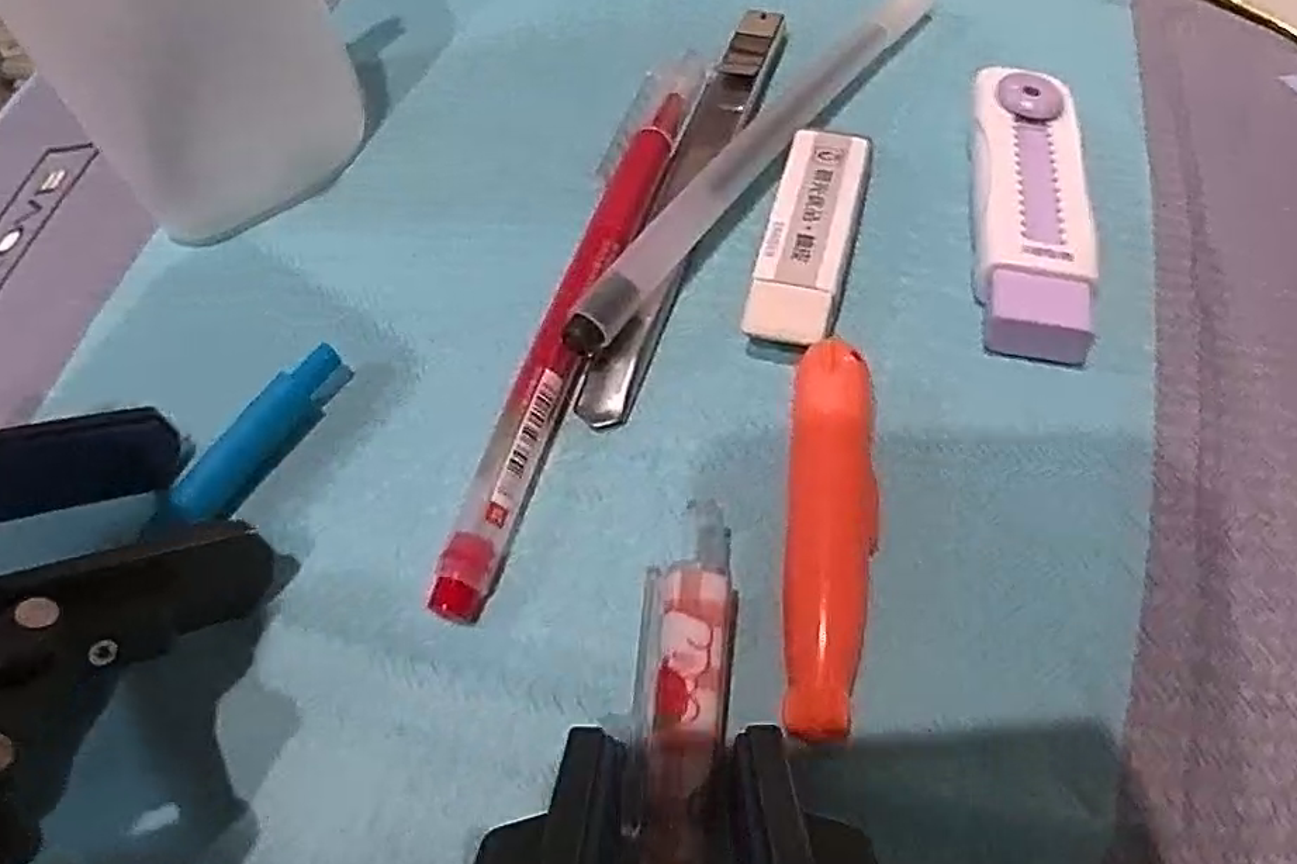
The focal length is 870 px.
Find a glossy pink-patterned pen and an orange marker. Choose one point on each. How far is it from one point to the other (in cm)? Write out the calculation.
Glossy pink-patterned pen: pixel (689, 598), depth ≈ 13.2 cm
Orange marker: pixel (830, 421), depth ≈ 13.9 cm
Difference across the image ≈ 3.6 cm
Depth difference = 13.9 − 13.2 = 0.7 cm
Distance = √(difference across the image² + depth difference²) = √(3.6² + 0.7²) = 3.7 cm
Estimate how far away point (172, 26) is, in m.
0.139
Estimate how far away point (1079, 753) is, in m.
0.123
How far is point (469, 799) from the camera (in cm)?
13.0
